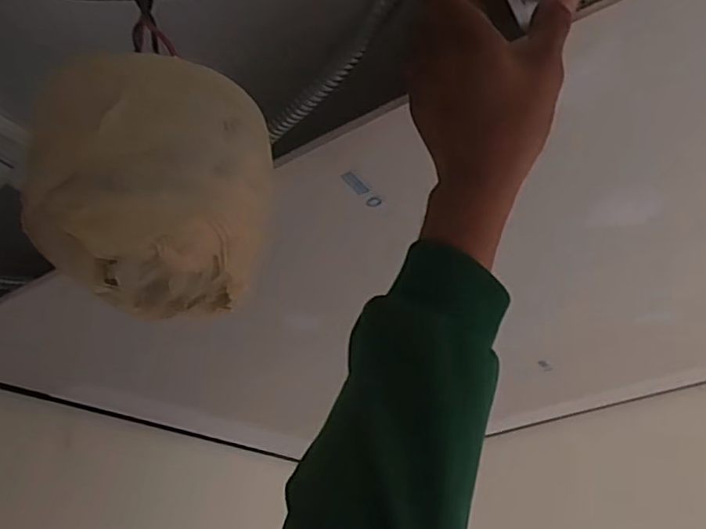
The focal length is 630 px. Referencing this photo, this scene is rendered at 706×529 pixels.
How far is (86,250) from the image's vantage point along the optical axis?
9.10 inches

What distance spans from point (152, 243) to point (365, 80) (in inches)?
12.91

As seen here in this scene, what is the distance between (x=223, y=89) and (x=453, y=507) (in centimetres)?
22.2

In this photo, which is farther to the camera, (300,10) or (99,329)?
(99,329)

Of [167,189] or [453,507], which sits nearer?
[167,189]

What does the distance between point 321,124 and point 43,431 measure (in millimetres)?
463

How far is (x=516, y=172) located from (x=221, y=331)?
0.759 m

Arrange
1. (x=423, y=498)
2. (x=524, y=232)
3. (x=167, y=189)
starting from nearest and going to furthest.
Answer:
(x=167, y=189) → (x=423, y=498) → (x=524, y=232)

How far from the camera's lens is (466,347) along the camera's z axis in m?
0.329

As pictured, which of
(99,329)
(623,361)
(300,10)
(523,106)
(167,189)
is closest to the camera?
(167,189)

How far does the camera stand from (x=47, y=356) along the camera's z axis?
629mm

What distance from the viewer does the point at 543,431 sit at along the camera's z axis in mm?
1083

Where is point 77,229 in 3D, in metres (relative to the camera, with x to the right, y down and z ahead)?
(-0.098, -0.012, 0.223)

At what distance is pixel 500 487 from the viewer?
104.5cm

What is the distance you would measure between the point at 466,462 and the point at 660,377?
865mm

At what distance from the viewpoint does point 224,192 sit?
25.2 cm

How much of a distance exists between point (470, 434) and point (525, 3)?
277 millimetres

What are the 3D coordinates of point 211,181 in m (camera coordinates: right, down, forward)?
(-0.056, -0.033, 0.247)

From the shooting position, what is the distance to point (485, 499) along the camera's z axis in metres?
1.031

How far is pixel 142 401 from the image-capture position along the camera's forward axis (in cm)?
89.9

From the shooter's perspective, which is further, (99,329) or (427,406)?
(99,329)

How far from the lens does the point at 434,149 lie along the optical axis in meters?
0.412

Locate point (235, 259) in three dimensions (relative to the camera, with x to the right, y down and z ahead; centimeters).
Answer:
(-4.9, -0.2, 26.4)
